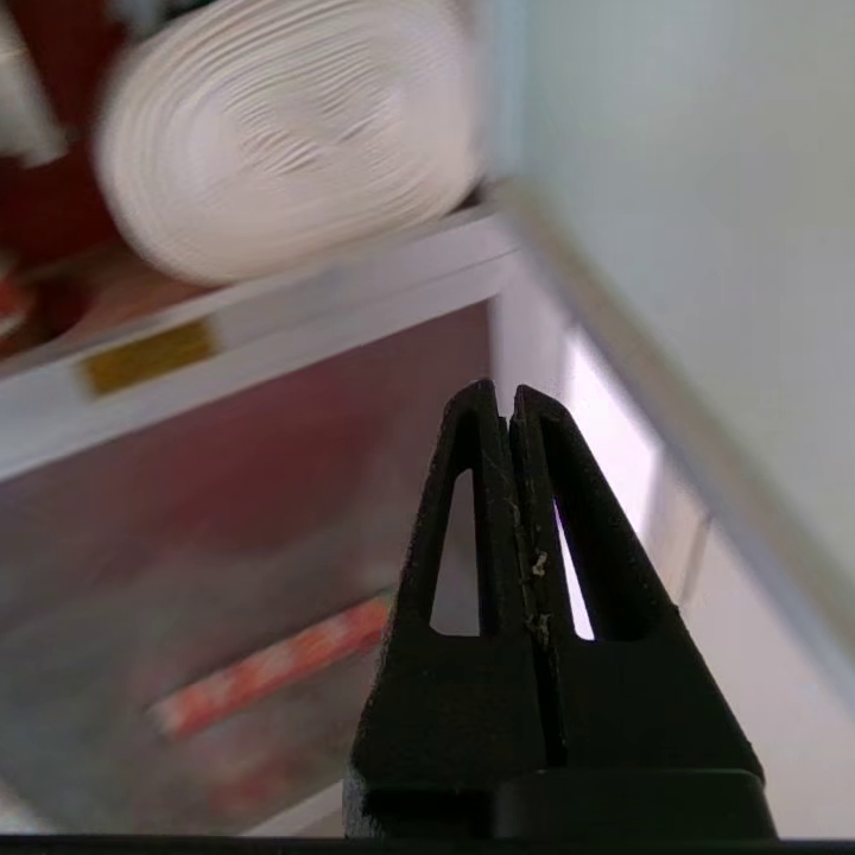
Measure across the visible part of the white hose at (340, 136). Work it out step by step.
True span ≈ 26.3 cm
Edges: (97, 146), (477, 131)
Apparent span = sqrt((477 - 97)^2 + (146 - 131)^2) = 380 px
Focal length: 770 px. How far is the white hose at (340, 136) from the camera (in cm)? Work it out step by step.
Depth = focal length * true span / apparent span = 770 * 26.3 / 380 = 53.3 cm
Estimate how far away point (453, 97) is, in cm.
55.2
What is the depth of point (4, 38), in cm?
43.6
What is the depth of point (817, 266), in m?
0.300
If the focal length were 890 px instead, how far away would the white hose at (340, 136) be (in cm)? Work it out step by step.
Depth = focal length * true span / apparent span = 890 * 26.3 / 380 = 61.6 cm
